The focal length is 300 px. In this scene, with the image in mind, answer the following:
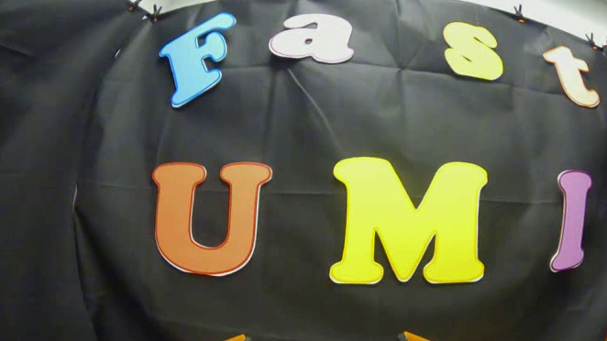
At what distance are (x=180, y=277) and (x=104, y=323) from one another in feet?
1.059

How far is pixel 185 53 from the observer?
751mm

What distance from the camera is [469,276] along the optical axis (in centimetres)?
54.2

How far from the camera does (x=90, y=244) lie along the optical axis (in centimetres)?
60.7

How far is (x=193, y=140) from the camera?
692 millimetres

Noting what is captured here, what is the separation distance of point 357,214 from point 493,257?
34.9cm

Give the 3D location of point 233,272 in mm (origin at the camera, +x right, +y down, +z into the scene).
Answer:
(-162, 253, 605)

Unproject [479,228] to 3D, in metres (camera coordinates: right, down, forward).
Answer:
(0.403, 0.139, 0.574)

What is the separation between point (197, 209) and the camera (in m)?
0.649

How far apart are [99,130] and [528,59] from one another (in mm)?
1305

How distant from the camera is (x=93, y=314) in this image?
0.554 m

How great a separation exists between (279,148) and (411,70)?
16.23 inches

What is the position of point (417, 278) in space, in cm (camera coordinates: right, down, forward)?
(24.7, 26.1, 56.0)

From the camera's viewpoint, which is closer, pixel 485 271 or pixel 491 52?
pixel 485 271

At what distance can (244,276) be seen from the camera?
0.601 m

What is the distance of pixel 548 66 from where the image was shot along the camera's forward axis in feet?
2.140

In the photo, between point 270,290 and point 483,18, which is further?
point 483,18

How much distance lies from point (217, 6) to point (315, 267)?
0.943 meters

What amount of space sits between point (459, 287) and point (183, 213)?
26.43 inches

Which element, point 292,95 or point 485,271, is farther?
point 292,95

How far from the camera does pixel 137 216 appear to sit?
0.644 meters
